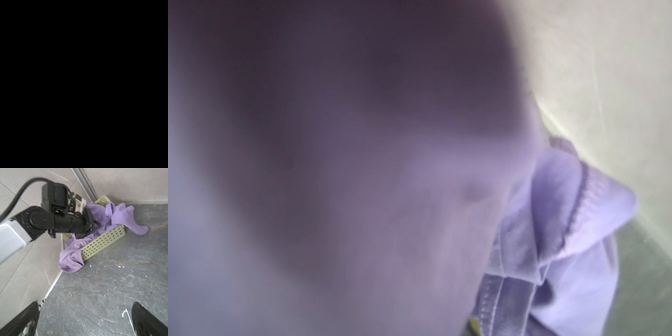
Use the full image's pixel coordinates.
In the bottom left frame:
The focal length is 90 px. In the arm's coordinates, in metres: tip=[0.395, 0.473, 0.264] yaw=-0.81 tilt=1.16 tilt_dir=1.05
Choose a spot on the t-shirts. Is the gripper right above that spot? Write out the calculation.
T-shirts: at (124, 216)
Where the gripper would land: (133, 315)
Gap right in the picture ≈ 0.063 m, after correcting for the viewing angle (in raw pixels, the point is left of the landing spot)
Gap up in the picture ≈ 0.258 m
Picture right, in the arm's axes = (cos(yaw), sin(yaw)) = (cos(-0.81), sin(-0.81)) = (0.689, -0.724)
Picture up, in the arm's axes = (-sin(yaw), cos(yaw)) = (0.724, 0.689)
Move = gap right × picture right + gap up × picture up = 0.063 × (0.689, -0.724) + 0.258 × (0.724, 0.689) = (0.230, 0.132) m
Goal = tip + move = (0.395, 0.473) + (0.230, 0.132) = (0.625, 0.605) m
Distance to move = √(0.230² + 0.132²) = 0.265 m
Lined up (within 0.02 m)? 0.265 ≥ 0.02, so no
